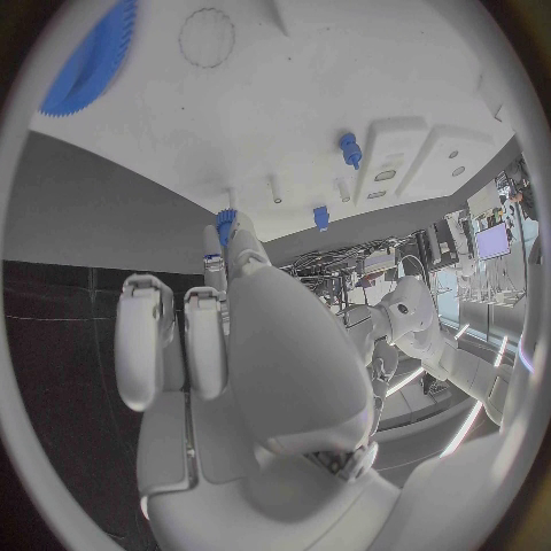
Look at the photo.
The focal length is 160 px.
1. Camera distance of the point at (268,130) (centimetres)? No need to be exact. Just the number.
8
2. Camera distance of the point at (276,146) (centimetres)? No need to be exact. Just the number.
10
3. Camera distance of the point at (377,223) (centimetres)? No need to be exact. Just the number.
29
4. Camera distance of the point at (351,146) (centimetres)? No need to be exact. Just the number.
9
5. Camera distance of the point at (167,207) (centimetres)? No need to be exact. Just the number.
13
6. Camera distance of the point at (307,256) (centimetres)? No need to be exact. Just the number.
52
